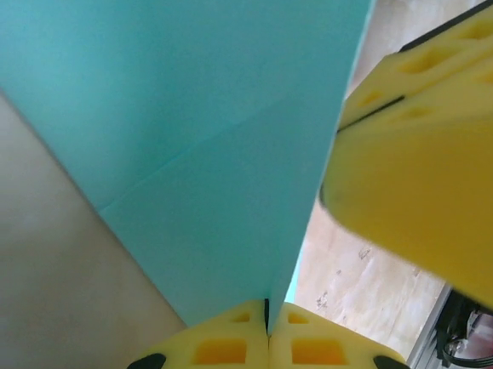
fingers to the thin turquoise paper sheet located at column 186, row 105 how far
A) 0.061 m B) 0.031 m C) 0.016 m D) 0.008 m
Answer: A)
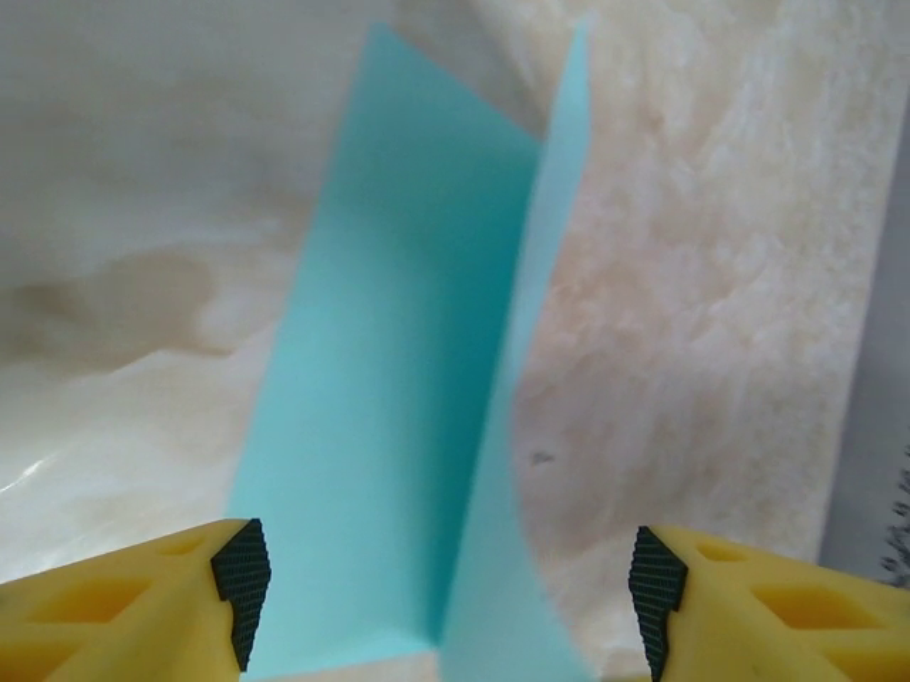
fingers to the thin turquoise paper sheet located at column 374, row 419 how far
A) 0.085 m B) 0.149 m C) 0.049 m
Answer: A)
